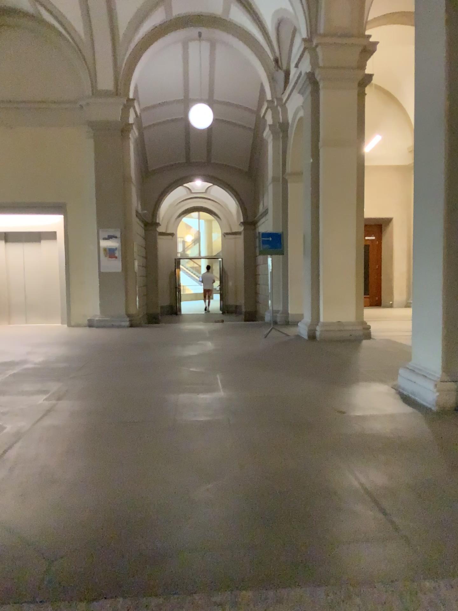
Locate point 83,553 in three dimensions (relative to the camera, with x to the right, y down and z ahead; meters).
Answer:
(-0.57, 0.98, 1.98)

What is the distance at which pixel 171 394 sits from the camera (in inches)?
178

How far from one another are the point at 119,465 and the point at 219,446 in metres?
0.63

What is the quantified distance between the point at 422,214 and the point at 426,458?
210cm

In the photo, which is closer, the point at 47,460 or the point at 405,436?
the point at 47,460

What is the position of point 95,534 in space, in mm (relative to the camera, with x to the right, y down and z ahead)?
(-565, 970, 2125)

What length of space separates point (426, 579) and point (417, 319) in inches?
113

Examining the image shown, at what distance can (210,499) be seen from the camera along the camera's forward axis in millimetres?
2434

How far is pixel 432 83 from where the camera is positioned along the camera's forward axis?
401 centimetres

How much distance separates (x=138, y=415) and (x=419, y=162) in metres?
3.07

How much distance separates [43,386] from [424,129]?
4.06m

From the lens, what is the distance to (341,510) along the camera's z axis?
7.52ft

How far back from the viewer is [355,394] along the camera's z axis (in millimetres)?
4426

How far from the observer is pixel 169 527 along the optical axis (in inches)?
85.6

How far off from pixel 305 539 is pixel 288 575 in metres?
0.26

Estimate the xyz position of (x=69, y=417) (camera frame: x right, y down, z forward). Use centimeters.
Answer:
(-121, 86, 381)

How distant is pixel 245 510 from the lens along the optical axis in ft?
7.56

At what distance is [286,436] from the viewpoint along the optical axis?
3326 mm

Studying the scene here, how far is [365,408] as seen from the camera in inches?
157
